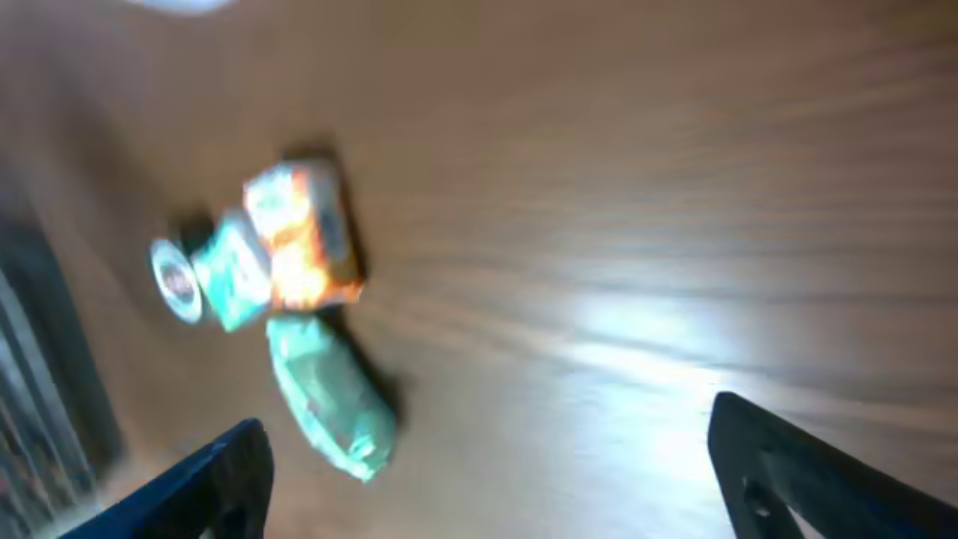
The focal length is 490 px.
Prompt: Trimming the image upward from its lower edge, which of the green packet near [345, 416] or the teal packet near [231, 261] is the first to be trimmed off?
Response: The green packet.

Prompt: Would pulling the teal packet near [231, 261] to the left bring it closer to the centre of the photo?
Response: No.

Prompt: If objects in the photo were listed from top to bottom, which of the teal packet near [231, 261] or the green packet near [345, 416] would come earlier?
Response: The teal packet.

Prompt: Suppose a half-photo thumbnail must exclude the teal packet near [231, 261]. Which half, right or left, should it show?
Response: Right.

